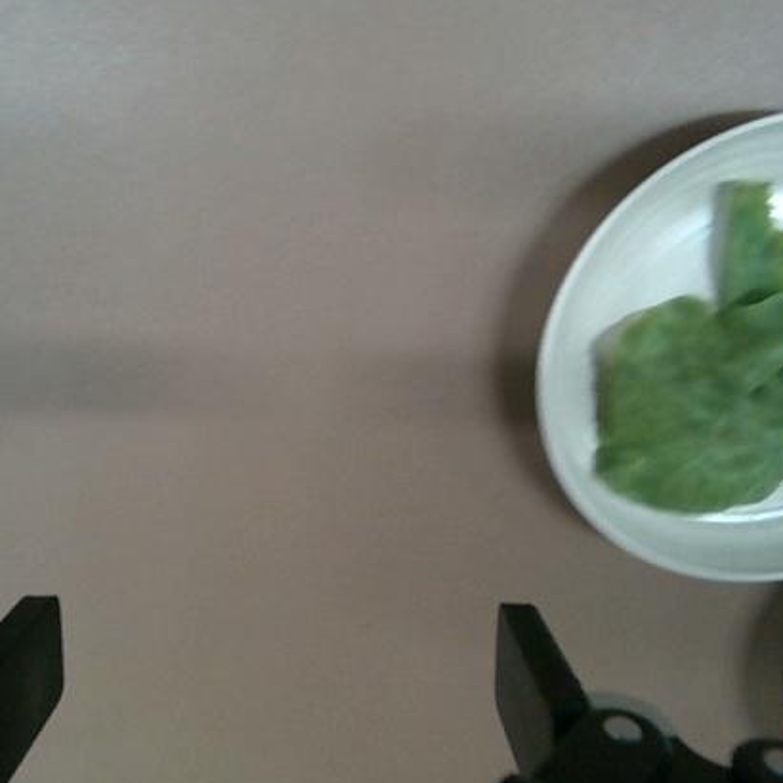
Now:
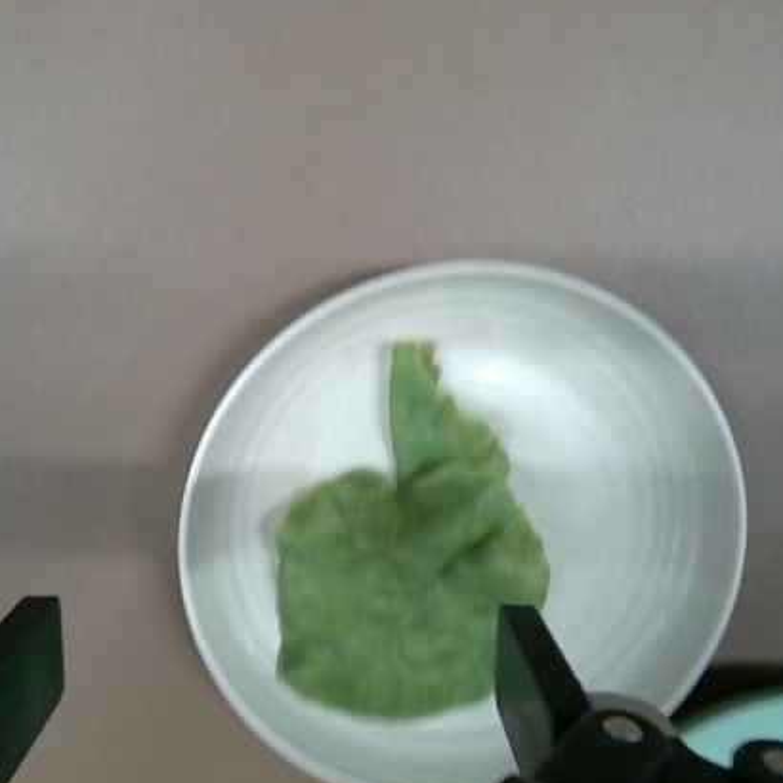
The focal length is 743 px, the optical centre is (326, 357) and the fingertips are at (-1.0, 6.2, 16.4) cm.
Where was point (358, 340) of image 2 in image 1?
[697, 183]
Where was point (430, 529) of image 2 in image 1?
[758, 349]
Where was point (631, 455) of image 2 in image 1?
out of view
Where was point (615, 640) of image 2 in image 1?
out of view
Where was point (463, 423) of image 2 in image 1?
out of view
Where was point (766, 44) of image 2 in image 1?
out of view
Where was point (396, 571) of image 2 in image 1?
[719, 386]
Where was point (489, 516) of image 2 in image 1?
out of view
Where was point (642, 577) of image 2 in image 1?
out of view
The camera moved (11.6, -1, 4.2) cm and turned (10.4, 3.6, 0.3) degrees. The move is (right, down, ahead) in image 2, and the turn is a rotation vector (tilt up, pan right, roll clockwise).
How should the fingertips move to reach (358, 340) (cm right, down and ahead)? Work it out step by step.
In image 1: (697, 183)
Lens distortion: small
Without the rotation = (697, 183) rotated by (-10.4, -3.6, -0.3) degrees = (631, 322)
Disparity in x = 631 - 358 = 273 px
Pixels from centre = 631 - 326 = 305 px
Depth = (focal length * move right - pixels from centre * move ahead) / disparity = (743 * 11.6 - 305 * 4.2) / 273 = (8618.8 - 1281) / 273 = 7337.8 / 273 = 26.9 cm
Right of the camera = (x - centre x) * depth / focal length = (358 - 326) * 26.9 / 743 = 1.2 cm
Down from the camera = (y - centre y) * depth / focal length = (340 - 357) * 26.9 / 743 = -0.6 cm
From the fingertips = (right, down, depth) - fingertips = (1.2, -0.6, 26.9) - (-1.0, 6.2, 16.4) = (2.2, -6.8, 10.5) cm
Between the fingers? no
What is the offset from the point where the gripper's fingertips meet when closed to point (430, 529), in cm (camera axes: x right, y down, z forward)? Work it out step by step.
In image 1: (758, 349)
Lens distortion: small
Without the rotation = (758, 349) rotated by (-10.4, -3.6, -0.3) degrees = (703, 481)
Disparity in x = 703 - 430 = 273 px
Pixels from centre = 703 - 326 = 377 px
Depth = (focal length * move right - pixels from centre * move ahead) / disparity = (743 * 11.6 - 377 * 4.2) / 273 = (8618.8 - 1583.4) / 273 = 7035.4 / 273 = 25.8 cm
Right of the camera = (x - centre x) * depth / focal length = (430 - 326) * 25.8 / 743 = 3.6 cm
Down from the camera = (y - centre y) * depth / focal length = (529 - 357) * 25.8 / 743 = 6.0 cm
From the fingertips = (right, down, depth) - fingertips = (3.6, 6.0, 25.8) - (-1.0, 6.2, 16.4) = (4.6, -0.2, 9.4) cm
Between the fingers? no
